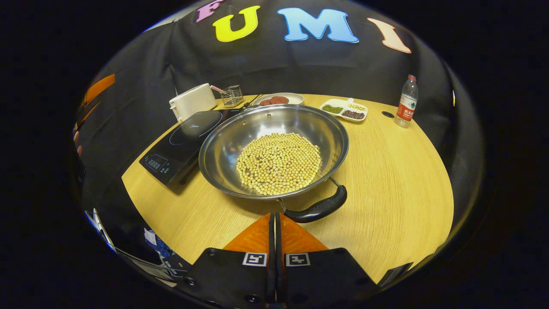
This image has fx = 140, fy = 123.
1. Estimate the camera's range to the spot at (393, 150). Measure in metres. Tell me briefly.
Close to 0.26 m.
2. Estimate the camera's range to the round wooden table located at (386, 171). Measure in metres. Tell me briefly.
Close to 0.22 m.
3. Estimate the camera's range to the spot at (205, 126). Measure in metres. Tell me briefly.
Close to 0.37 m.
4. Estimate the camera's range to the spot at (309, 152). Measure in metres. Tell me briefly.
Close to 0.27 m.
